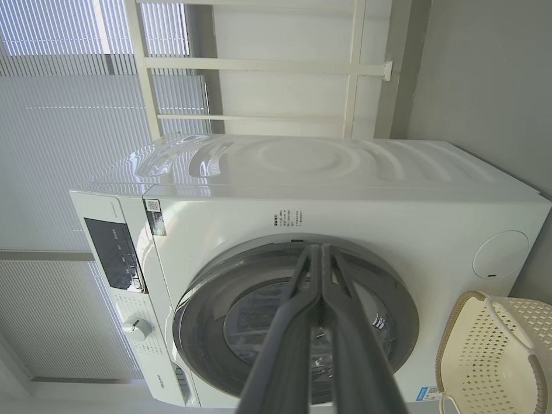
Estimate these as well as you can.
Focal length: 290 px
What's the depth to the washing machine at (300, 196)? 43.7 centimeters
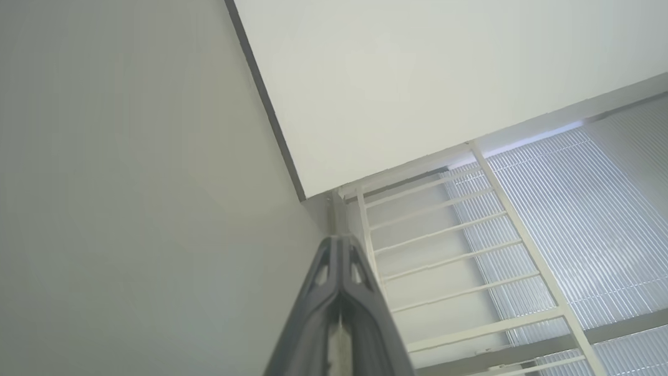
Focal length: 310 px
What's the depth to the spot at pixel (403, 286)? 137.5 centimeters
